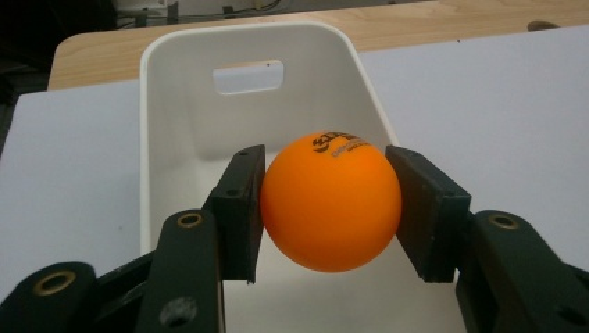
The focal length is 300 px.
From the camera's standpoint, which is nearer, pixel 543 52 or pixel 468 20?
pixel 543 52

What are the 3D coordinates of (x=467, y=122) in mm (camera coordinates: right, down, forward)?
(148, -38, 257)

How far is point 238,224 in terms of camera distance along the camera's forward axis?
0.249 ft

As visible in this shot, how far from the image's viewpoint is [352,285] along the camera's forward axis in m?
0.180

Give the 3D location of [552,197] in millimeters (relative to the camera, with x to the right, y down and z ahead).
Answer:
(193, 23, 224)

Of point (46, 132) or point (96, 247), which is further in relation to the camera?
point (46, 132)

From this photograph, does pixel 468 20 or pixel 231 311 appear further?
pixel 468 20

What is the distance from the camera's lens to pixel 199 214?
74 mm

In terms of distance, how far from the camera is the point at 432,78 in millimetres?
284

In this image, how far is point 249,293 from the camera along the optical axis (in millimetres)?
178

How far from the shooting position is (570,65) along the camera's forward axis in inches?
11.96

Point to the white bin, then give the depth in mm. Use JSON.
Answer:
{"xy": [172, 125], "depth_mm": 168}

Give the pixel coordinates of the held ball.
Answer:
(331,201)

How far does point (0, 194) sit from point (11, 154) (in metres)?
0.033

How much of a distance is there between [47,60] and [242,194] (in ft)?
4.643

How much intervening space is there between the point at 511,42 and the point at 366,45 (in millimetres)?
152

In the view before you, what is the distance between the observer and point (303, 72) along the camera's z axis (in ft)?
0.588

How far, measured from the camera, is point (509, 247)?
62 millimetres

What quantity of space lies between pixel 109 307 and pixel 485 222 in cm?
8.5
